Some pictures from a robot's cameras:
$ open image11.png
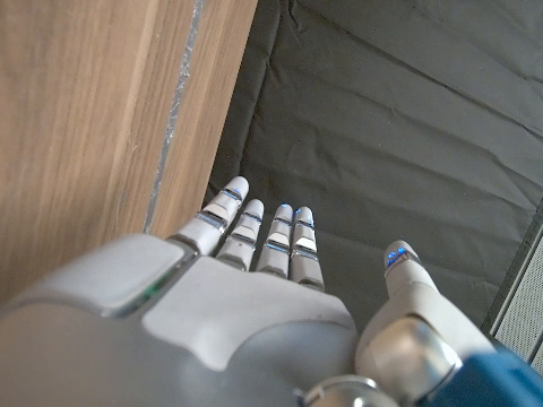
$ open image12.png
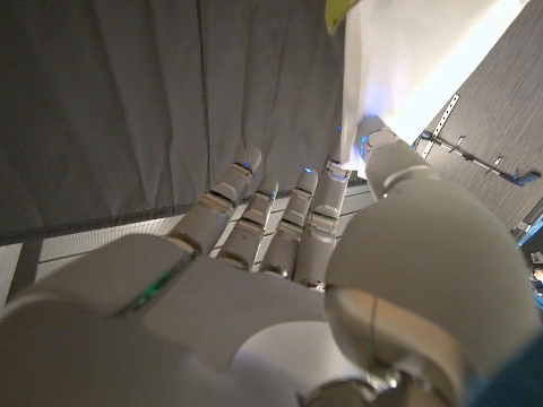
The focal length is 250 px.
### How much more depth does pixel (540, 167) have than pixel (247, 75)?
It's 57.8 centimetres deeper.

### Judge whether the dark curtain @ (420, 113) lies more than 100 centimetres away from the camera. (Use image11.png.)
no

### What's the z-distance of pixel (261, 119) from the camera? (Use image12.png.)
The depth is 71.5 centimetres.

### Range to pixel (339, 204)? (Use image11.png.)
Pixel (339, 204) sits about 56.7 centimetres away.

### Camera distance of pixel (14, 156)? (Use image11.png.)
14.1 centimetres from the camera.

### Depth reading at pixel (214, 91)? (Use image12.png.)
I'd estimate 63.5 centimetres.

